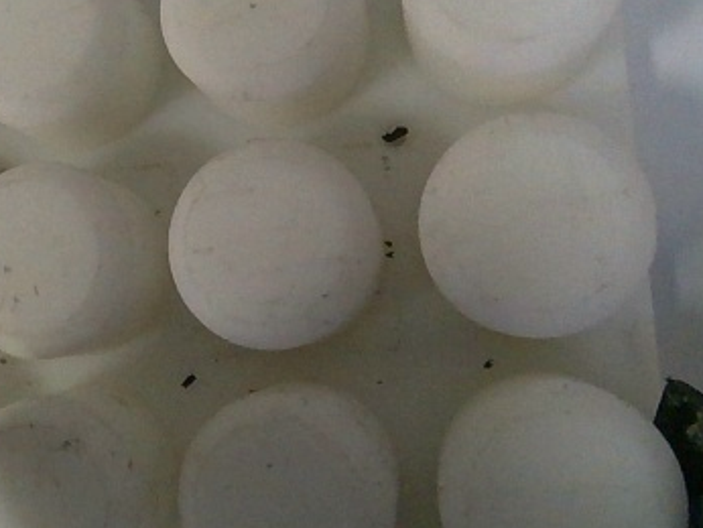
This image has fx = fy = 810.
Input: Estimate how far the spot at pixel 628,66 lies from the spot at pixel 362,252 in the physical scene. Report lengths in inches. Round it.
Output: 2 inches.
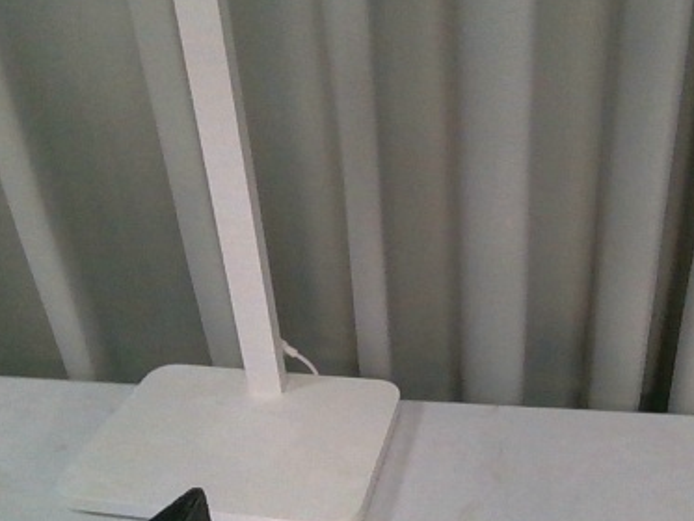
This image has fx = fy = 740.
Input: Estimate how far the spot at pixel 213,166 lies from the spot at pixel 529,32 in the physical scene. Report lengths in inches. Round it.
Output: 8 inches.
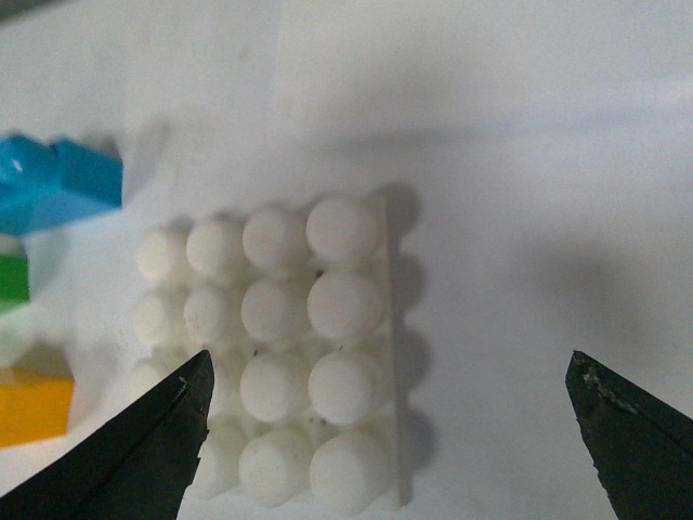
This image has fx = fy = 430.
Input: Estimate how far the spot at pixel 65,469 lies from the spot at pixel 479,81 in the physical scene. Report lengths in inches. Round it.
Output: 6 inches.
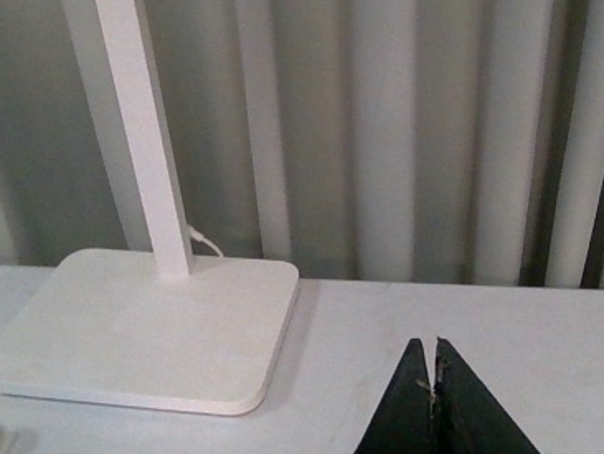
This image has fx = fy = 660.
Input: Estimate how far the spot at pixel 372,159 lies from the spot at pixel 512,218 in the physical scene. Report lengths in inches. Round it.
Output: 5 inches.
